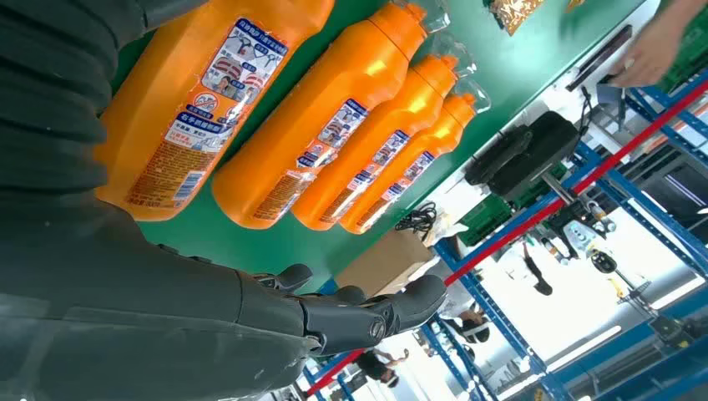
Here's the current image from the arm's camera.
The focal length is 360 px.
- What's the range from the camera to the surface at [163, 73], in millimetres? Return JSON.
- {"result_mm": 215}
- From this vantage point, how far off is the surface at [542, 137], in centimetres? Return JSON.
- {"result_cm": 87.4}
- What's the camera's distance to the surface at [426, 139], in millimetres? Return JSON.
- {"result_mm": 507}
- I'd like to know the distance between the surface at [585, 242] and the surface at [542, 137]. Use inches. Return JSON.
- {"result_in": 106.9}
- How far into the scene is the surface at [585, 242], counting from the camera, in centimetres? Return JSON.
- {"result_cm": 306.0}
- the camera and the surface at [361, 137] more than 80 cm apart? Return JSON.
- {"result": false}
